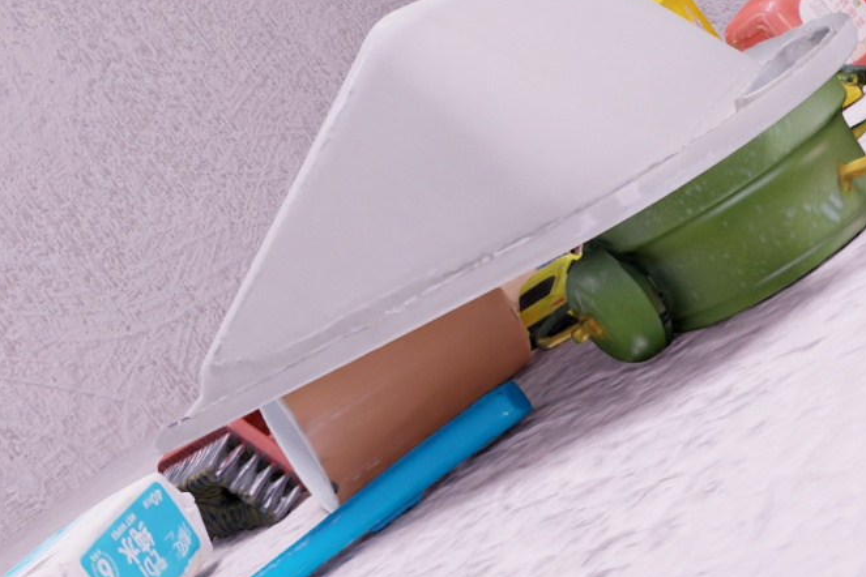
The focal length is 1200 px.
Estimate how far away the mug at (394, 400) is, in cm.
58.2
